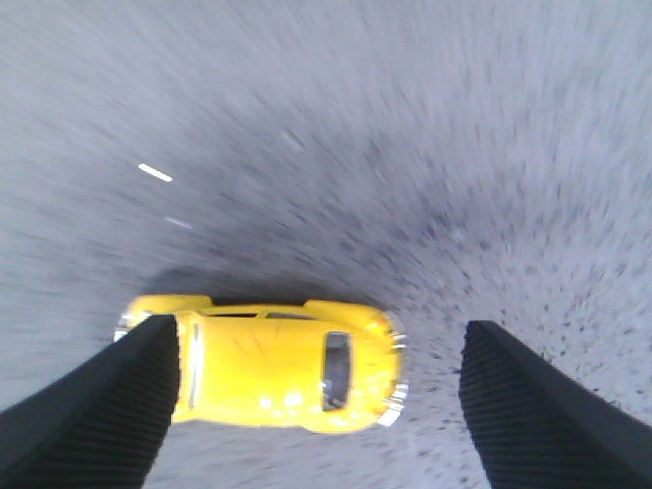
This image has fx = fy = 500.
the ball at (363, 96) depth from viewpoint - ball not visible
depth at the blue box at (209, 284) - no blue box visible
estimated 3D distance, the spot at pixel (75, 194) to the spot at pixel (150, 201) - 34 mm
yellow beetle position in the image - (284, 369)
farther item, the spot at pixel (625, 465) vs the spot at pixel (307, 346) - the spot at pixel (307, 346)
